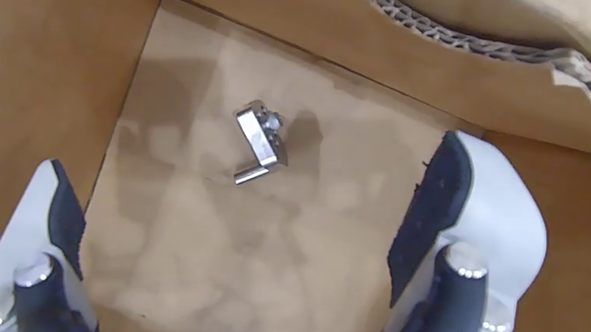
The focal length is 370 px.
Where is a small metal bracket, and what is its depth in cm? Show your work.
Location: (259, 141)
Edges: (260, 101), (260, 176)
Size in the image = 176 - 101 = 75 px
Actual size ≈ 4.5 cm
Distance from the camera = focal length · actual size / size in the image = 370 · 4.5 / 75 = 22.2 cm
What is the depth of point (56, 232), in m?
0.091
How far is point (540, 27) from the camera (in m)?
0.080
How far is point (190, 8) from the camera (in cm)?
21.9
